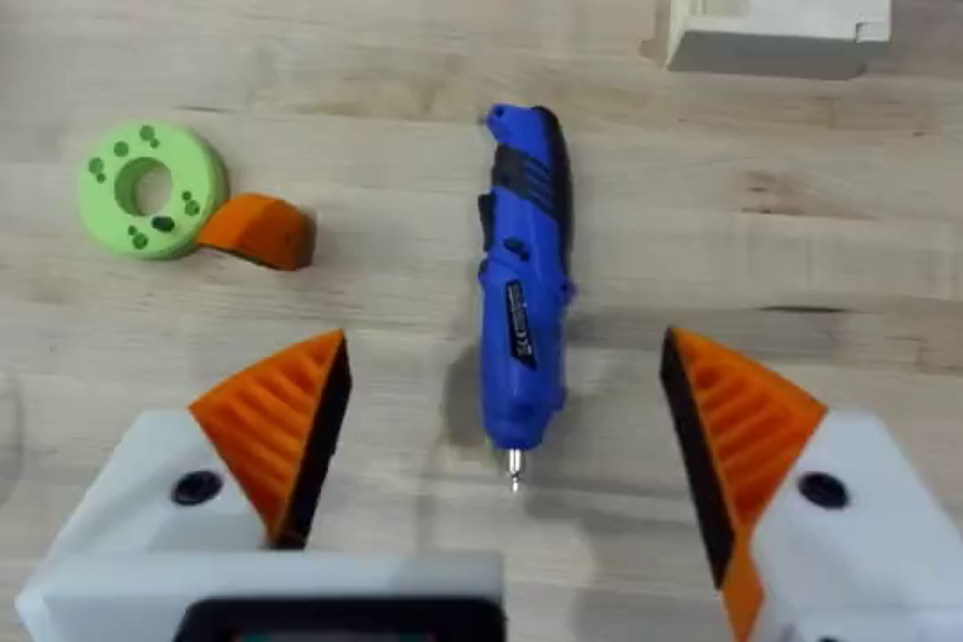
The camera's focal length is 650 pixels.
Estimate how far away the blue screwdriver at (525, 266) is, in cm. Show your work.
True size ~ 20.0 cm
Edge pixels: (522, 107), (529, 449)
Apparent size = sqrt((529 - 522)**2 + (449 - 107)**2) = 342 px
Depth = focal length * true size / apparent size = 650 * 20.0 / 342 = 38.0 cm
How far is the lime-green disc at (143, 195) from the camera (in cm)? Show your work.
True size ~ 8.7 cm
Edge pixels: (108, 246), (189, 133)
Apparent size = sqrt((189 - 108)**2 + (246 - 133)**2) = 139 px
Depth = focal length * true size / apparent size = 650 * 8.7 / 139 = 40.7 cm
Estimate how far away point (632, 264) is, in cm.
41.0
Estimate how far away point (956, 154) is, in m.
0.405
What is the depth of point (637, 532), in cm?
39.8
